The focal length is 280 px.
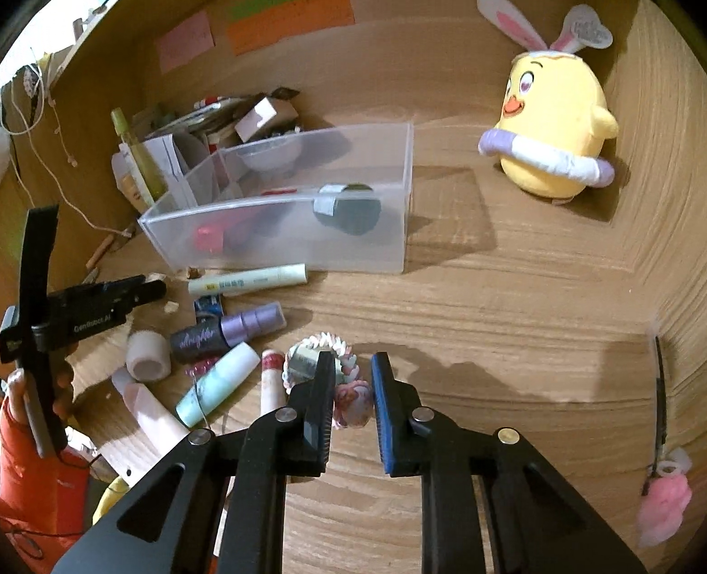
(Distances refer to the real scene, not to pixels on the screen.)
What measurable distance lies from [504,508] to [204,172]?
389 millimetres

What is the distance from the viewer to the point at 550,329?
15.8 centimetres

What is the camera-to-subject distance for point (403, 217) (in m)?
0.174

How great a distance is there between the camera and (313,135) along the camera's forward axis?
0.285 m

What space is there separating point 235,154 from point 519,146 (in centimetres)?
33.2

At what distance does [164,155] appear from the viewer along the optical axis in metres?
0.304

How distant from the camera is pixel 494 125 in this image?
0.316 metres

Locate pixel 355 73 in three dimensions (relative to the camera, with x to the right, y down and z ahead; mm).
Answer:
(4, -306, 315)

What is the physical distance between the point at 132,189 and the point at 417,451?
52.2 cm

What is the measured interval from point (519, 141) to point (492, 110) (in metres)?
0.163

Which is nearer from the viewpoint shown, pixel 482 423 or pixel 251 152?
pixel 482 423

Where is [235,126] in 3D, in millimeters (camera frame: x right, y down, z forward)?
(-175, -242, 342)

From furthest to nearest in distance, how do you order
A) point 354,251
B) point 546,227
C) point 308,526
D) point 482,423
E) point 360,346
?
point 546,227 > point 354,251 > point 360,346 > point 482,423 > point 308,526

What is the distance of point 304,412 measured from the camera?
3.04 inches

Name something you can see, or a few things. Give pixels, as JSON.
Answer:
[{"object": "braided ring", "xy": [349, 399]}]

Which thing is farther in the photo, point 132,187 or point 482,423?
point 132,187

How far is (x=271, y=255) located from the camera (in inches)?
8.99

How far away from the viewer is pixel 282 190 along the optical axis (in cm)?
34.3
